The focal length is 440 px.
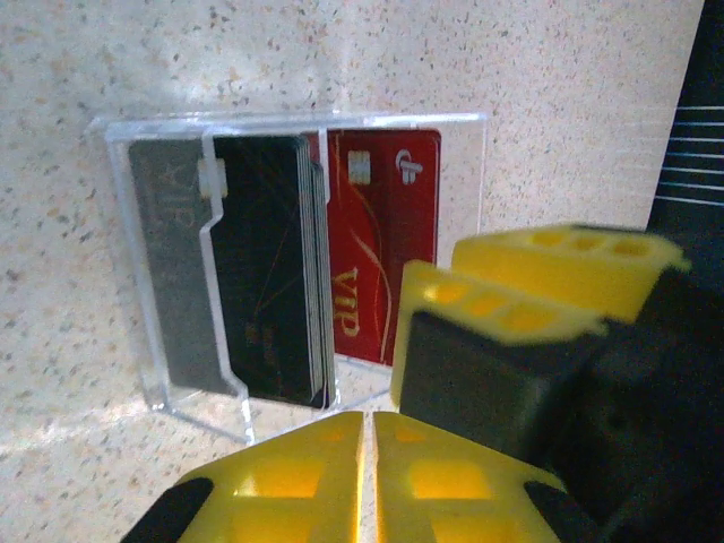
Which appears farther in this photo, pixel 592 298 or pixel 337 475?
pixel 592 298

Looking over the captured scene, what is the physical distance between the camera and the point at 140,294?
15.4 centimetres

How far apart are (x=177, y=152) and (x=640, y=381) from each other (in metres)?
0.13

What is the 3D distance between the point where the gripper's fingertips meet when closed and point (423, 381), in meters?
0.02

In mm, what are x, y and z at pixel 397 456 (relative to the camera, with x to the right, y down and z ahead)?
(6, 29, 70)

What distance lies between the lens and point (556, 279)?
120 mm

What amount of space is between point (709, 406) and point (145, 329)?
16.0 centimetres

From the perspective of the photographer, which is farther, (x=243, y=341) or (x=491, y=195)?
(x=491, y=195)

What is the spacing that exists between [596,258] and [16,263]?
162mm

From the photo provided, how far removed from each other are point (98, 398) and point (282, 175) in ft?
0.34

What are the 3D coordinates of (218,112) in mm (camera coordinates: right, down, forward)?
(-51, -57, 157)

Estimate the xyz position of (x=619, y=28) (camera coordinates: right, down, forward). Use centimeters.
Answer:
(21.5, -20.2, 36.3)

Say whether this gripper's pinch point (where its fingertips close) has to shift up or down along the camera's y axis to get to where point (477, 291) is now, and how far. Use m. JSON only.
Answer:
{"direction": "up", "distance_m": 0.029}

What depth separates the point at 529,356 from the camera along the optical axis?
7.9 cm

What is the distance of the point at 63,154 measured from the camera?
0.423ft

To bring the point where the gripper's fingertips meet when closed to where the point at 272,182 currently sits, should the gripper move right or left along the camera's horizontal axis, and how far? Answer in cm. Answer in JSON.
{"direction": "left", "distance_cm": 2.7}

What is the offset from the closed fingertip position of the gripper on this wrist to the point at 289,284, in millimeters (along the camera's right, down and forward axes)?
(-24, -30, 44)

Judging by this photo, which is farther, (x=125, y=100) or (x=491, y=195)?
(x=491, y=195)

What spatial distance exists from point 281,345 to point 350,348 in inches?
1.59

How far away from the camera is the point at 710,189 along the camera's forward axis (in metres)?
0.53

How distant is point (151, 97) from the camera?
0.14m

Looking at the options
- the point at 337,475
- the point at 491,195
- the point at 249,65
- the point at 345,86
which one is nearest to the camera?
the point at 337,475

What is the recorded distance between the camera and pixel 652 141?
493 millimetres

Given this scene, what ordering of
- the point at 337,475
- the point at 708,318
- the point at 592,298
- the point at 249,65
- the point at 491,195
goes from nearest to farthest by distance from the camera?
1. the point at 337,475
2. the point at 708,318
3. the point at 592,298
4. the point at 249,65
5. the point at 491,195

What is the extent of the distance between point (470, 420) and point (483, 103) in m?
0.22

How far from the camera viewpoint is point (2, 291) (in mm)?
127

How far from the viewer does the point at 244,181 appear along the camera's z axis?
0.423 ft
